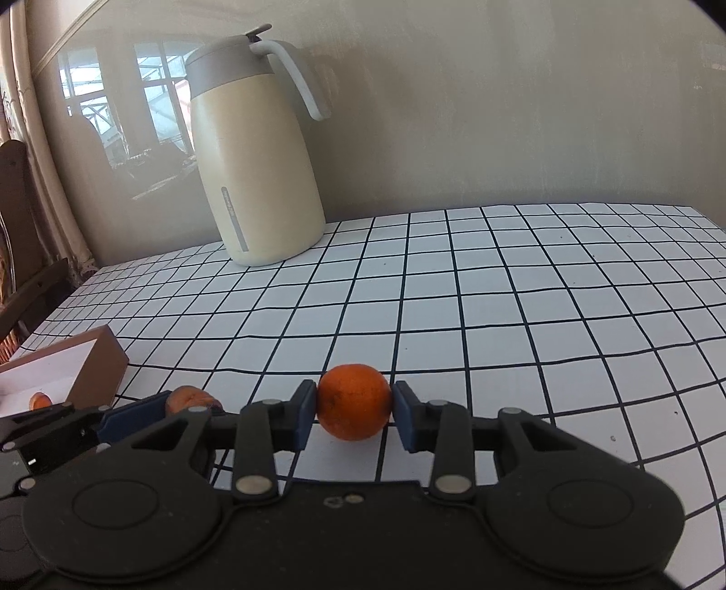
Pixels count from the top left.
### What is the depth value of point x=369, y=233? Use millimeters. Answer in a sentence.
In this image, the depth of point x=369, y=233 is roughly 401 mm.

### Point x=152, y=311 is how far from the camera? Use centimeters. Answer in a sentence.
In this image, the depth of point x=152, y=311 is roughly 36.2 cm.

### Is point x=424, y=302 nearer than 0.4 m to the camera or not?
Yep.

